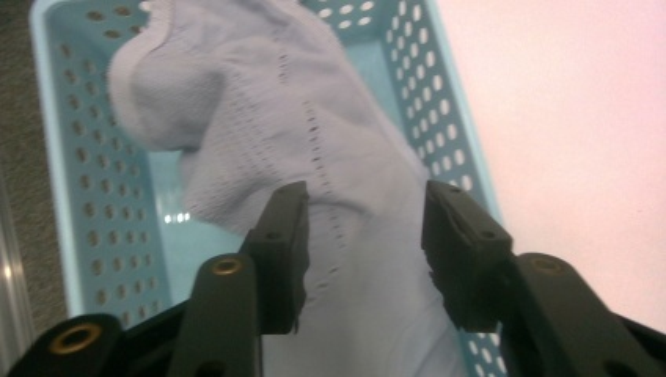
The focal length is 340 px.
### As seen in the photo, which lies farther from the camera: point [189, 69] or the basket located at [77, 157]?
the basket located at [77, 157]

### How much extra depth does point [52, 201] have over the cloth located at [259, 101] (m)?
about 0.734 metres

### Tell me which of point [603, 131] and point [32, 256] sits nearer to the lens.
point [603, 131]

### Depth to point [30, 102], please. Use m.
about 0.901 metres

### Say the depth of point [635, 71]. Use m.
about 0.285 metres

### what's the real distance the basket located at [77, 157] to the cloth located at [259, 101]
Use m.
about 0.109 metres

### Estimate the true distance between point [635, 71] and point [32, 256]. Use m.
about 1.201 metres

### How far would I have to move to get from point [603, 131] to point [95, 178] in a straight line (m)?
about 0.365 metres

